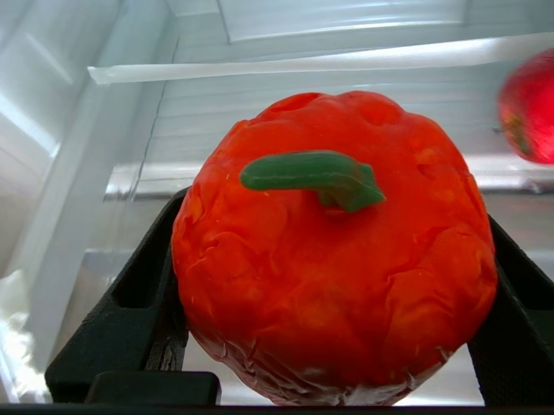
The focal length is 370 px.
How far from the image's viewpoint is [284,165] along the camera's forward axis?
2.53 inches

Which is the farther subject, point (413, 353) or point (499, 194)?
point (499, 194)

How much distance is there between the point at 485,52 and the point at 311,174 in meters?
0.26

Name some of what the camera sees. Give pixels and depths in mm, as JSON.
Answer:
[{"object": "orange-red pepper", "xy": [336, 254], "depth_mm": 66}]

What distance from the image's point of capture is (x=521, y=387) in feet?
0.23

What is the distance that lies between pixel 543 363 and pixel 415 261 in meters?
0.03

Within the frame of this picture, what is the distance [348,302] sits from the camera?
64 mm

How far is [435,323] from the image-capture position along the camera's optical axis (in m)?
0.06

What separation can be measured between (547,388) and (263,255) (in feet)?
0.18

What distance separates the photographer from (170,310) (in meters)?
0.08

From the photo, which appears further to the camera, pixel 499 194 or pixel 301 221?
pixel 499 194

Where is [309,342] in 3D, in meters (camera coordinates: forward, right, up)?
(0.064, 0.006, -0.023)

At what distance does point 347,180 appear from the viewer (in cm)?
6.3

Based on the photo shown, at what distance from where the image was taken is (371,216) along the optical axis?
6.9 centimetres

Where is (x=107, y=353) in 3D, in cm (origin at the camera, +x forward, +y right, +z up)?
(6.5, -2.9, -2.5)

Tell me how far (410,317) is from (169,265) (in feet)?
0.17

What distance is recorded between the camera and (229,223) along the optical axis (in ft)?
0.23
